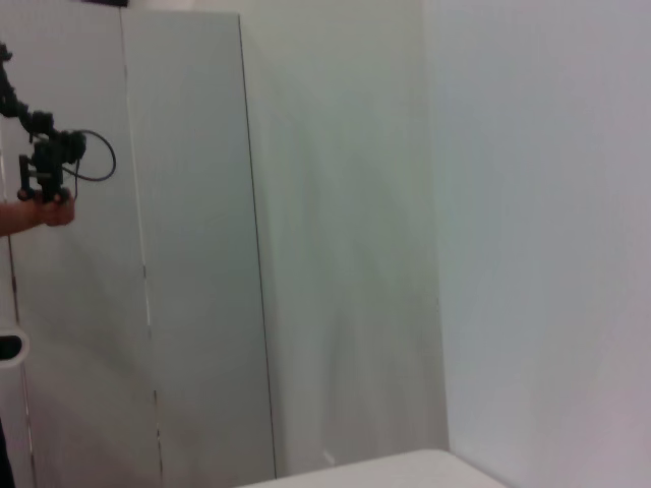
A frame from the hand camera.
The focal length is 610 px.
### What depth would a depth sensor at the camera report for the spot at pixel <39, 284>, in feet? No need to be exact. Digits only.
6

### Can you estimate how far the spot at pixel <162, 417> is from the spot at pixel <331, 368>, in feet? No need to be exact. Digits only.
3

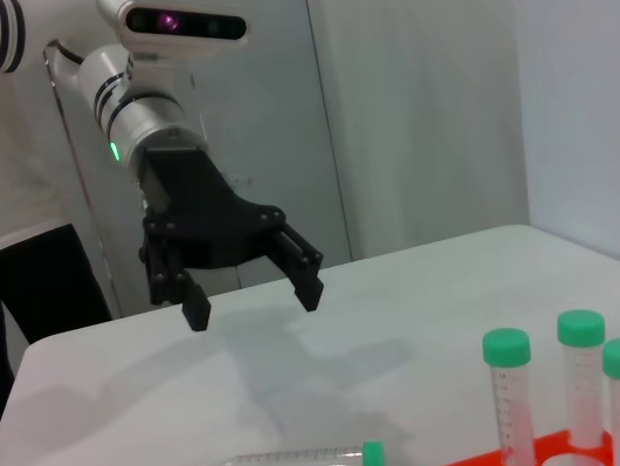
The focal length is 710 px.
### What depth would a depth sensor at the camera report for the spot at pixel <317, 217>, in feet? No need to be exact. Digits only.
7

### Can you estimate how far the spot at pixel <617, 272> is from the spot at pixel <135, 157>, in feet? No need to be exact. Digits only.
2

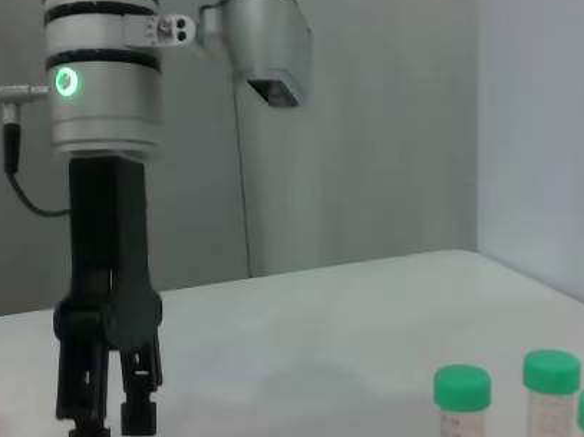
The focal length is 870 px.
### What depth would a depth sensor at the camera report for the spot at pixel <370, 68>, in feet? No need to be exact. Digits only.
4

